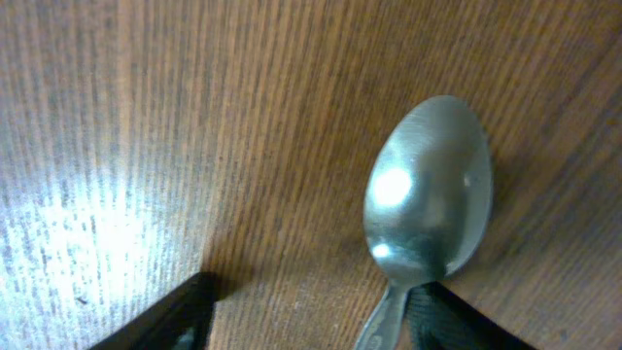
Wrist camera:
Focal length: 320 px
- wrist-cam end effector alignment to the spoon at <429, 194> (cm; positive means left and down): (-2.9, -3.5)
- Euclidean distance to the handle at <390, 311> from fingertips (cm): 2.6
